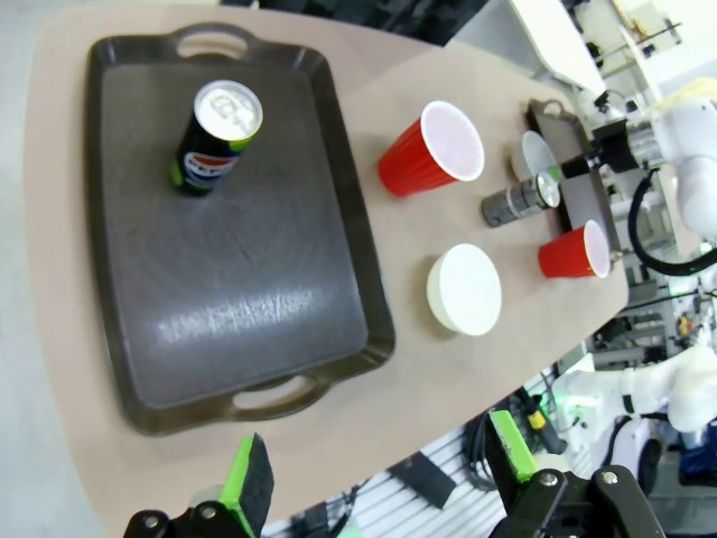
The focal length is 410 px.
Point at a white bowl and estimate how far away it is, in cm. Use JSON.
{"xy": [464, 290], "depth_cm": 51.4}
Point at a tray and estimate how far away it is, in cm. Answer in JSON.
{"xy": [242, 288], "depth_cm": 38.4}
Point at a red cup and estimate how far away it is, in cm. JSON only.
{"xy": [439, 151], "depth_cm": 45.2}
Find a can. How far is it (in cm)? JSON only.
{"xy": [227, 114], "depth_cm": 27.5}
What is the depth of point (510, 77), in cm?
78.8
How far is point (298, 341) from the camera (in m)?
0.409
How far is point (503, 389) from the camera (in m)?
0.565
